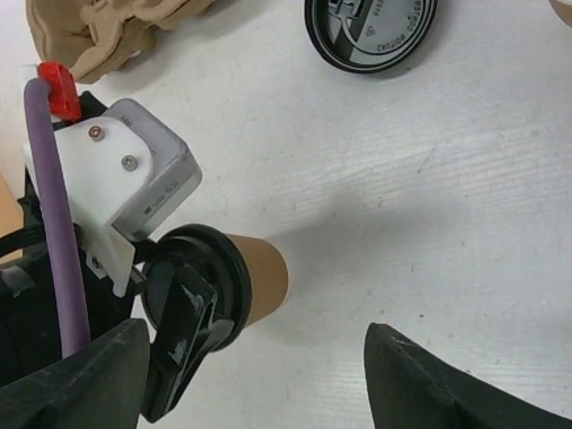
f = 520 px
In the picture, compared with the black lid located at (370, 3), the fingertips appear lower.
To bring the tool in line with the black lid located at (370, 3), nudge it right.
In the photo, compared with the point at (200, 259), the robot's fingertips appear lower.
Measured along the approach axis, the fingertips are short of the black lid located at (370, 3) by 29 cm.
